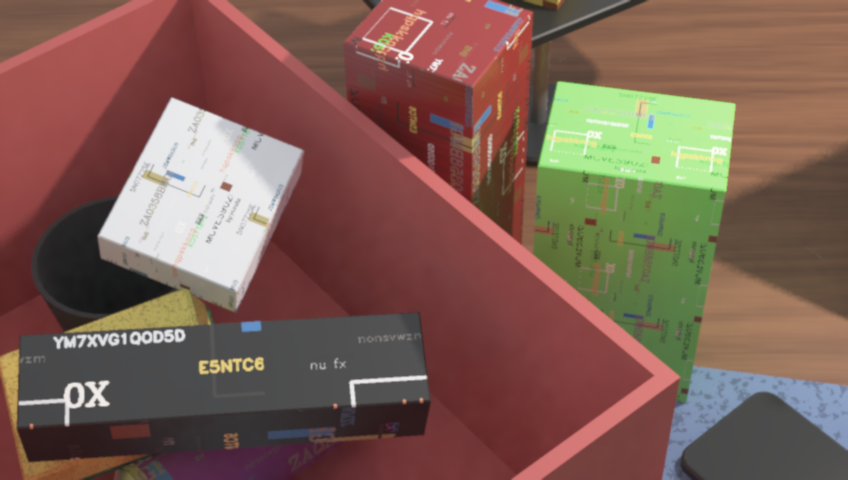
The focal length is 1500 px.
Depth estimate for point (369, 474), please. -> 32.2 in.
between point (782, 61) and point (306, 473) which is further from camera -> Point (782, 61).
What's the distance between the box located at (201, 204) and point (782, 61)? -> 19.0 in.
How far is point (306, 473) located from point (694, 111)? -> 11.2 in.
